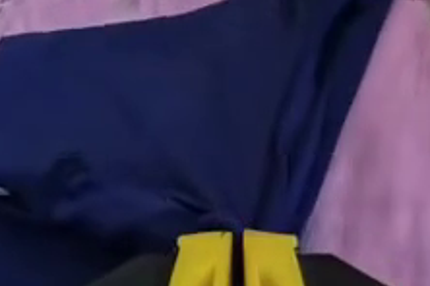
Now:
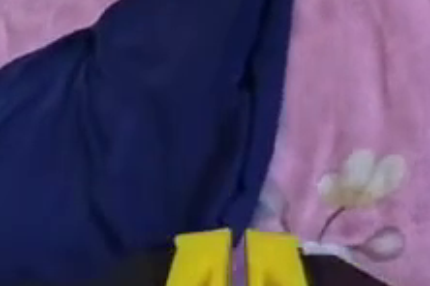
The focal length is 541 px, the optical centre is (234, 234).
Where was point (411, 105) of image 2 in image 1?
out of view
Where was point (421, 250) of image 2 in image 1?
out of view
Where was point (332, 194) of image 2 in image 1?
out of view
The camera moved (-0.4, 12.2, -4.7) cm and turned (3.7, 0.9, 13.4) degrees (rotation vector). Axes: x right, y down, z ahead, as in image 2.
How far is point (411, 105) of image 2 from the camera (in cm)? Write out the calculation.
Match in image 1: out of view, so can't triangulate
Estimated depth ≈ 21.0 cm
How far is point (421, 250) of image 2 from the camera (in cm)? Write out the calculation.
Match in image 1: out of view, so can't triangulate
Estimated depth ≈ 19.2 cm
